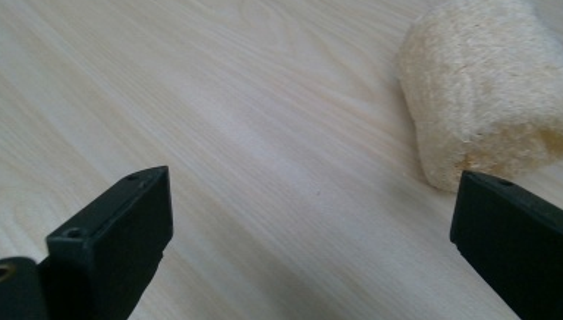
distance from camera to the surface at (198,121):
7 inches
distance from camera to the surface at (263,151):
7 inches
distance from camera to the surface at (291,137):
7 inches
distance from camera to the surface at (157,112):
7 inches
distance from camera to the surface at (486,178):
3 inches
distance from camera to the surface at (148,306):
5 inches
